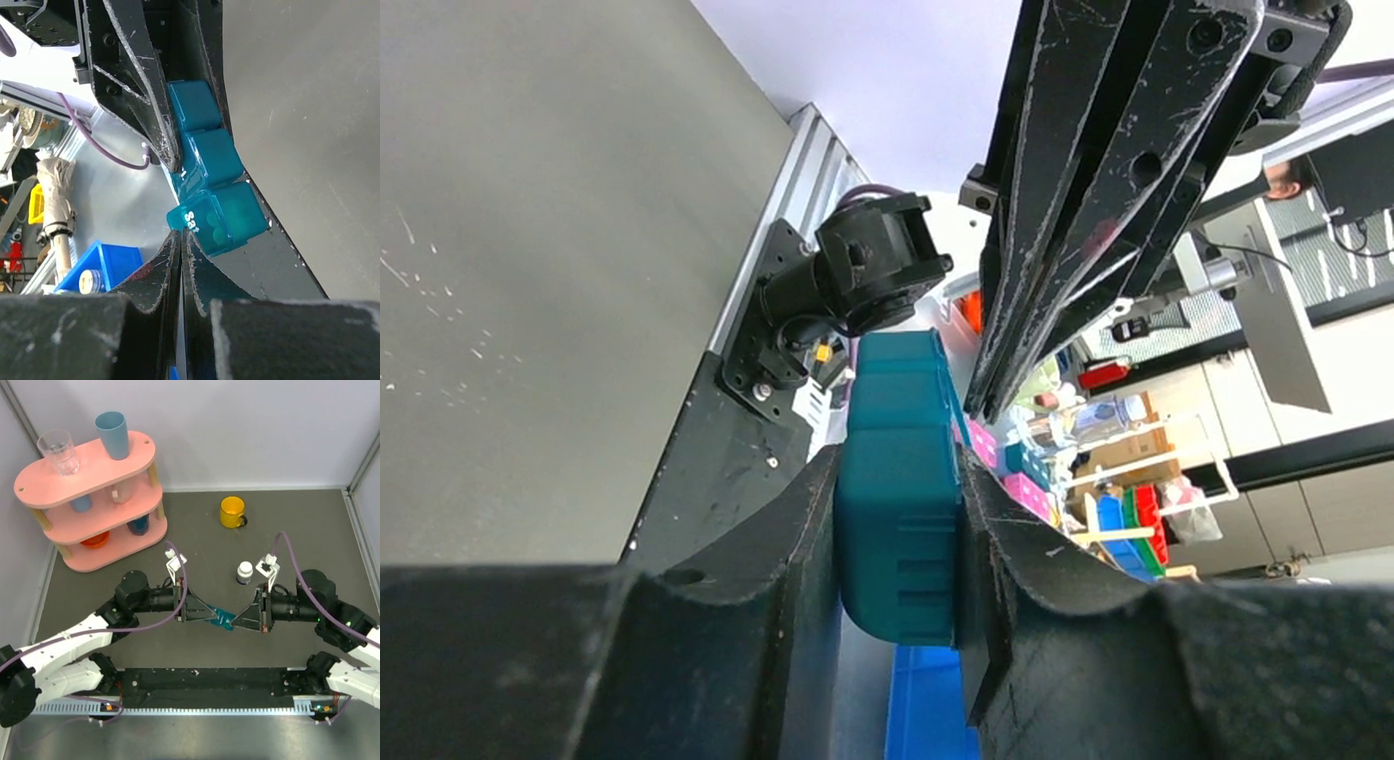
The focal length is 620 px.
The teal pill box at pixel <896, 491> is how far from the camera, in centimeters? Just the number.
11
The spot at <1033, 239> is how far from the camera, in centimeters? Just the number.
17
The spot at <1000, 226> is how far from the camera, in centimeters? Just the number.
22
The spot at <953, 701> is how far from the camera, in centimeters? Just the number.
44
